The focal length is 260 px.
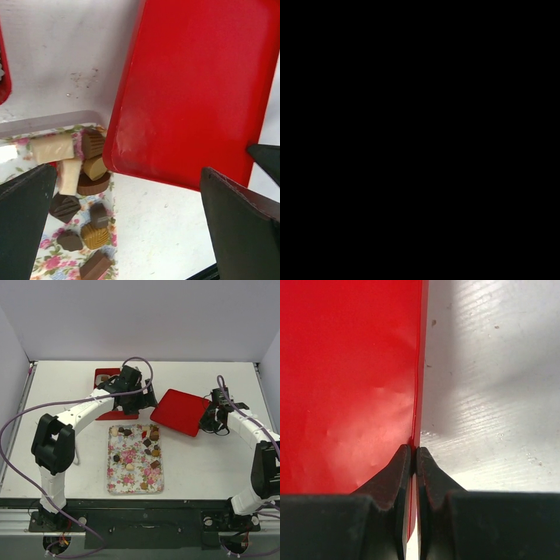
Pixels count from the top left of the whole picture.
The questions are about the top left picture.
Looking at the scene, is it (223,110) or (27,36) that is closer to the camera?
(27,36)

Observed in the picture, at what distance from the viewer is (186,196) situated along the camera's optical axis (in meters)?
0.375

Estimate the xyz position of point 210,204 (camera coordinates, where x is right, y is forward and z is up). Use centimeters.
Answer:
(3.4, 12.6, -3.1)

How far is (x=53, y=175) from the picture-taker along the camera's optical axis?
5.81 inches

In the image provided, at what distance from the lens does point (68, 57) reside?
0.732ft

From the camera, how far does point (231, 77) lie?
276 mm

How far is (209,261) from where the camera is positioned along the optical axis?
47.7 cm

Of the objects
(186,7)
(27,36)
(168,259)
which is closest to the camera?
(27,36)

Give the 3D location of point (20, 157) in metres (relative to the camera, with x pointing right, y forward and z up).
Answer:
(-0.105, 0.226, -0.015)

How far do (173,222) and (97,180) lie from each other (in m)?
0.169

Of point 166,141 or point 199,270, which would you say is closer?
point 166,141

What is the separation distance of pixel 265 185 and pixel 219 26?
0.340 m

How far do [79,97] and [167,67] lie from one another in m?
0.085

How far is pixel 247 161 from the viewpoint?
0.307 metres

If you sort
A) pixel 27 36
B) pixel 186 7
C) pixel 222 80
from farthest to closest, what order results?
pixel 222 80 > pixel 186 7 > pixel 27 36

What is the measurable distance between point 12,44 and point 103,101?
0.093 meters

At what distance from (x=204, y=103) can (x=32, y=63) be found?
0.524ft

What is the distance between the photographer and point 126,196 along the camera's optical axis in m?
0.313

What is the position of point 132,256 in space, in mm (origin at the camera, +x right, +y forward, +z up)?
(-10, 357, -161)

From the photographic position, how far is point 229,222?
0.101 metres

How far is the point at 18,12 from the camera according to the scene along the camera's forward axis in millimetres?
192

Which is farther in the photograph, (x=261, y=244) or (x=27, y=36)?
(x=27, y=36)

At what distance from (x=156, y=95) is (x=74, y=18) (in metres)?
0.093
